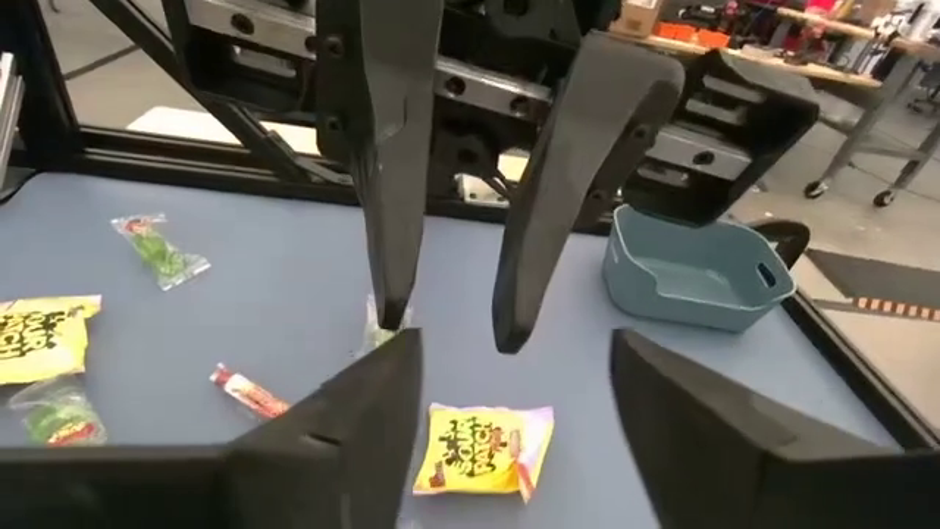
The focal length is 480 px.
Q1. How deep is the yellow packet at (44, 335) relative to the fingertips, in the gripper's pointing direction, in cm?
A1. 15.1

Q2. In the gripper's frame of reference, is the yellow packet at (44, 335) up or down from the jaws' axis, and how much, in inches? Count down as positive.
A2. 3.2

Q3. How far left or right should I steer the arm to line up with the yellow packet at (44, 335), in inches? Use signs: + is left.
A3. 10.4

